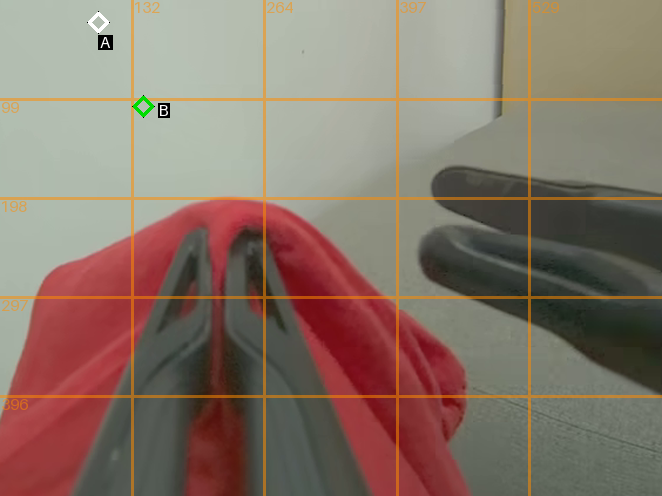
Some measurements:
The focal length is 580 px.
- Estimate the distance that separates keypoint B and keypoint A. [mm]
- 105 mm
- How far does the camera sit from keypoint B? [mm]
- 627 mm
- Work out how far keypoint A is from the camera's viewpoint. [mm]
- 558 mm
